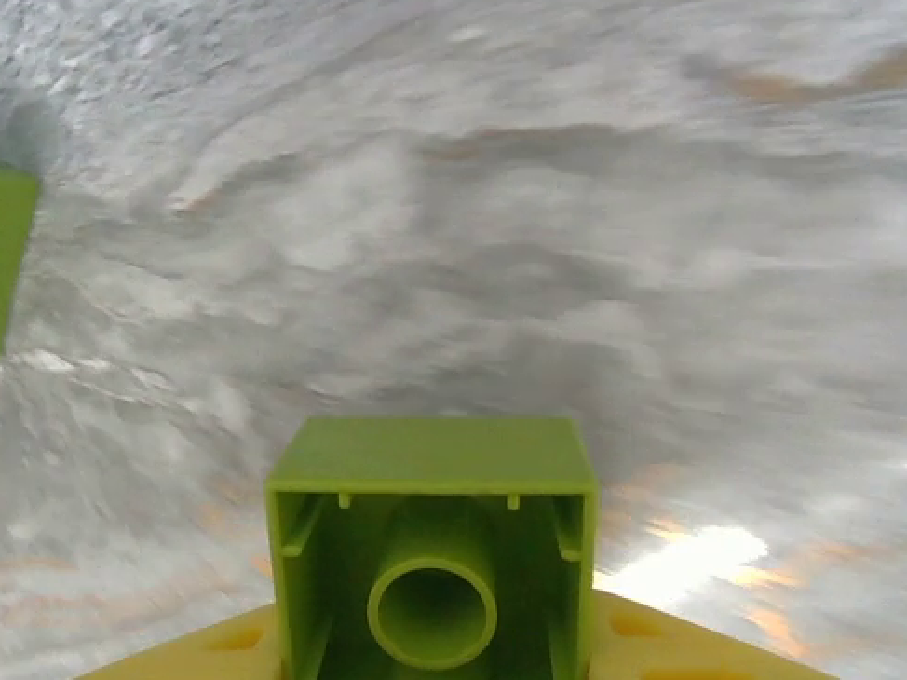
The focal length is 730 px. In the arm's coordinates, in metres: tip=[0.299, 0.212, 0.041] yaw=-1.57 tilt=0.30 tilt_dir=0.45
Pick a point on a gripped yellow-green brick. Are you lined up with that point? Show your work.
Gripped yellow-green brick: at (433, 602)
Where the gripper would land: (433, 635)
Error right in the picture ≈ 0.001 m
Error up in the picture ≈ 0.010 m
Picture right, in the arm's axes = (cos(yaw), sin(yaw)) = (cos(-1.57), sin(-1.57)) = (0.001, -1.000)
Picture up, in the arm's axes = (-sin(yaw), cos(yaw)) = (1.000, 0.001)
Move = error right × picture right + error up × picture up = 0.001 × (0.001, -1.000) + 0.010 × (1.000, 0.001) = (0.010, -0.001) m
Target = tip + move = (0.299, 0.212) + (0.010, -0.001) = (0.309, 0.211) m
Distance to move = √(0.010² + (-0.001)²) = 0.010 m
Lined up (within 0.02 m)? 0.010 < 0.02, so yes
